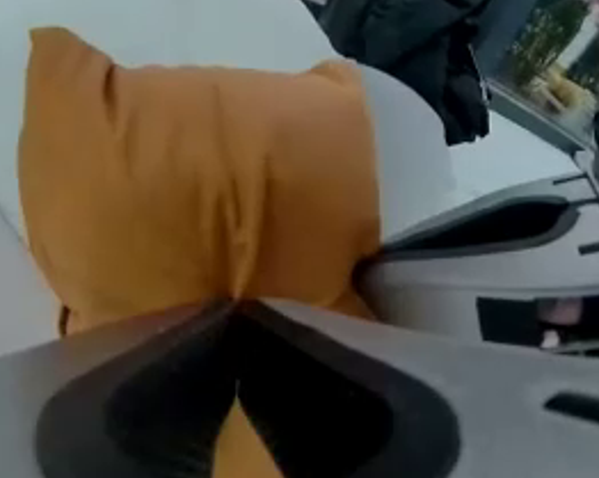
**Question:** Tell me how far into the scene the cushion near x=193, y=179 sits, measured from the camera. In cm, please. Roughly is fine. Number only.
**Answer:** 11

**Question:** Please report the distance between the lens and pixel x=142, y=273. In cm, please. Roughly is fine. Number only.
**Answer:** 12

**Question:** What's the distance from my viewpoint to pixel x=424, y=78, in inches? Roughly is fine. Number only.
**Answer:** 19

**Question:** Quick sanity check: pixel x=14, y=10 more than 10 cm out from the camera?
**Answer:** Yes.

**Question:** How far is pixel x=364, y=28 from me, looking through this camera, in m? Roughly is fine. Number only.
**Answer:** 0.47

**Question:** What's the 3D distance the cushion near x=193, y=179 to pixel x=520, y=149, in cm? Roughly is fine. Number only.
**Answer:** 109

